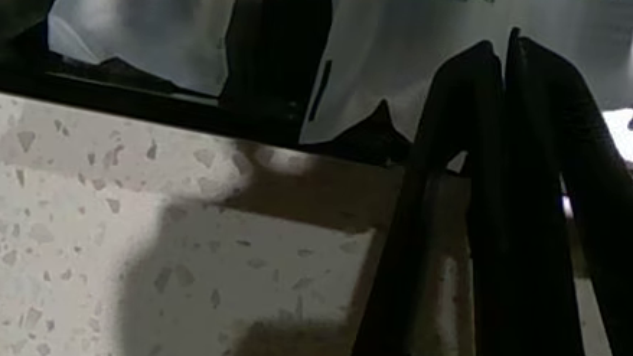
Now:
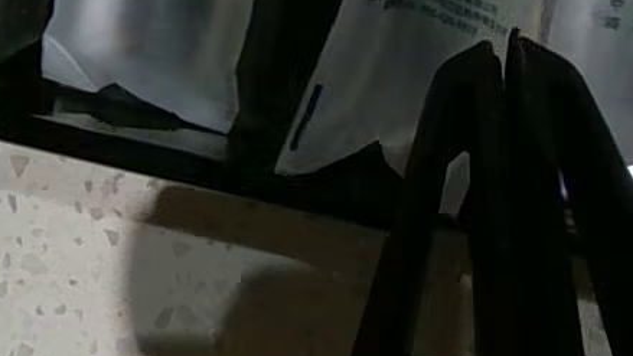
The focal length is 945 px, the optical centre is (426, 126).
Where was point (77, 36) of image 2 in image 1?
[80, 13]
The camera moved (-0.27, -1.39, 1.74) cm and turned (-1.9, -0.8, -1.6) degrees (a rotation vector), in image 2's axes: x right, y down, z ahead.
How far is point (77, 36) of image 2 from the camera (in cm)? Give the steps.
Match in image 1: (80, 13)
Lens distortion: small
Without the rotation = (80, 13) rotated by (1.9, 0.8, 1.6) degrees = (97, -28)
Parallax in y = -28 - 36 = -64 px
Pixels from centre = -28 - 126 = -154 px
Depth = (focal length * move down - pixels from centre * move ahead) / parallax = (945 * (-1.39) - (-154) * 1.74) / (-64) = (-1313.55 - (-267.96)) / (-64) = -1045.59 / (-64) = 16.3 cm
